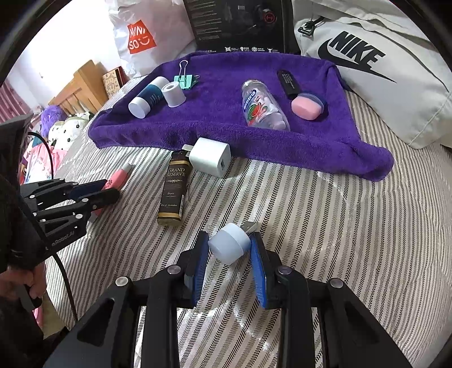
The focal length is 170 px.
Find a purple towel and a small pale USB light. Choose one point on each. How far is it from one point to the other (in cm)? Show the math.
Purple towel: at (226, 133), depth: about 13.9 cm
Small pale USB light: at (229, 246), depth: about 10.6 cm
Gap in the image plane: about 8.4 cm
Depth gap = 13.9 - 10.6 = 3.3 cm
Distance = sqrt(gap in the image plane^2 + depth gap^2) = sqrt(8.4^2 + 3.3^2) = 9.0 cm
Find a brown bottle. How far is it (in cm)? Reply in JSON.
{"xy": [173, 188], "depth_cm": 15.4}
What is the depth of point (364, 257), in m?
0.104
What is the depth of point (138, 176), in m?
0.183
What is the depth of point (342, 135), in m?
0.123
